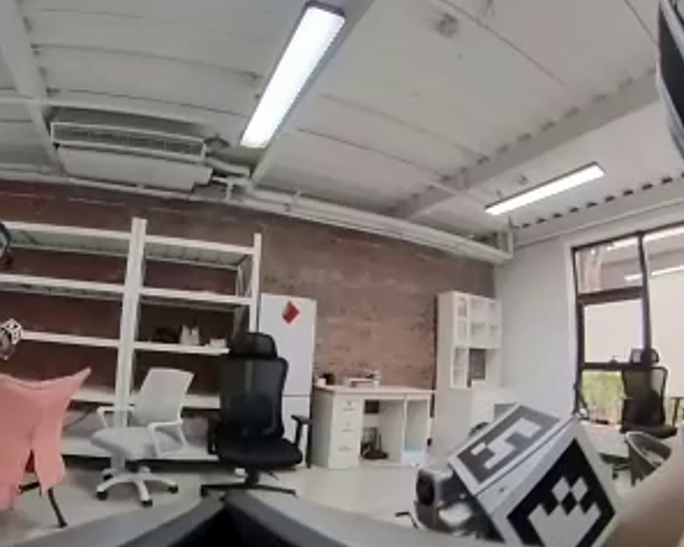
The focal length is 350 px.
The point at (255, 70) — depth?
226.2 cm
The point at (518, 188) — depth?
378.1 cm
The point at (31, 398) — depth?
89.1 cm
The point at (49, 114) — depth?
203.9 cm
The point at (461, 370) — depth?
440.7 cm
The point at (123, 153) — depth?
243.4 cm
